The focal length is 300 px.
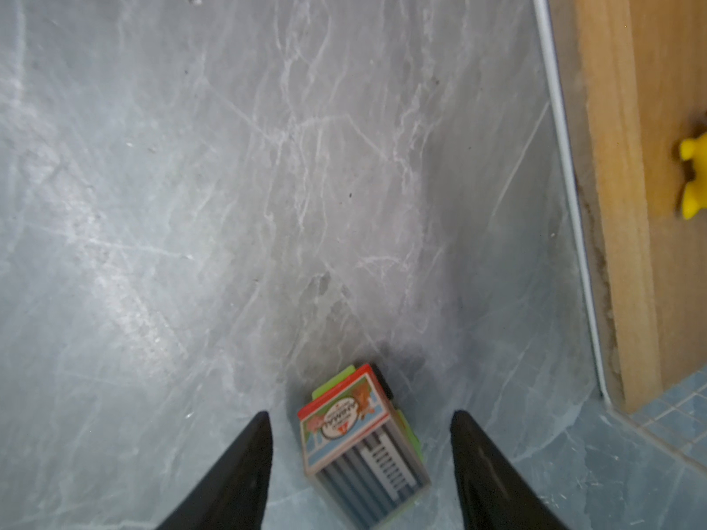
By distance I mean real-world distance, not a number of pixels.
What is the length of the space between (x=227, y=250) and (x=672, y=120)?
0.545 feet

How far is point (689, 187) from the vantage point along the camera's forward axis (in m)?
0.110

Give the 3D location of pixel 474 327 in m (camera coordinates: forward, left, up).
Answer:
(0.123, -0.050, -0.024)

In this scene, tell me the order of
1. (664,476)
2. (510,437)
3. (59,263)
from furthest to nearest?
1. (664,476)
2. (510,437)
3. (59,263)

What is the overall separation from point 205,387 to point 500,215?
12.2 centimetres

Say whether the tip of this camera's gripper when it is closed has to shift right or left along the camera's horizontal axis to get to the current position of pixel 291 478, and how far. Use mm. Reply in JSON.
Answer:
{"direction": "left", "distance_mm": 26}

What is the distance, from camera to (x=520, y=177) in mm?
112

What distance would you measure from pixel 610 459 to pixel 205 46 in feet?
0.828

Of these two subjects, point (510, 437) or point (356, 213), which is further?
point (510, 437)

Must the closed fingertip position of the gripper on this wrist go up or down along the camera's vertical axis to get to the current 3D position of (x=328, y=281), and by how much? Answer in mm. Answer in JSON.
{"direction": "up", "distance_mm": 42}

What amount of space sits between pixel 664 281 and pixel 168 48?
0.648 ft

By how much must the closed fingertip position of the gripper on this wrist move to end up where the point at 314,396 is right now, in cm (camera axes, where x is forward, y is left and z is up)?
(1.6, 1.6, 0.3)

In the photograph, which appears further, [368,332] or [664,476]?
[664,476]

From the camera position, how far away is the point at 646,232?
11.5 cm

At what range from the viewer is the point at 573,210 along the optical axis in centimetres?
11.8

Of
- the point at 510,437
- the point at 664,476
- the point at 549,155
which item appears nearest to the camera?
the point at 549,155

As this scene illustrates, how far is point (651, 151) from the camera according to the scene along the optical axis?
10.7 cm

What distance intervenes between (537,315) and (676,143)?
7.9 cm

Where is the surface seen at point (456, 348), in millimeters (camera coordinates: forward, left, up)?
(123, -43, -32)

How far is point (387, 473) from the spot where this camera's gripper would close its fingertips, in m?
0.015

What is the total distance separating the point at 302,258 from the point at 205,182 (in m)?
0.036

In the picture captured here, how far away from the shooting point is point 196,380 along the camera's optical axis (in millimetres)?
103

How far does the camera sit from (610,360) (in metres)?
0.132

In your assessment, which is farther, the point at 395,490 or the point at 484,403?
the point at 484,403

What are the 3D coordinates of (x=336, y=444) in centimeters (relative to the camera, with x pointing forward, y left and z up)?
(8.8, 0.5, -4.9)

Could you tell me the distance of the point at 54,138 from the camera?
0.263 ft

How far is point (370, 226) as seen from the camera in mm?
104
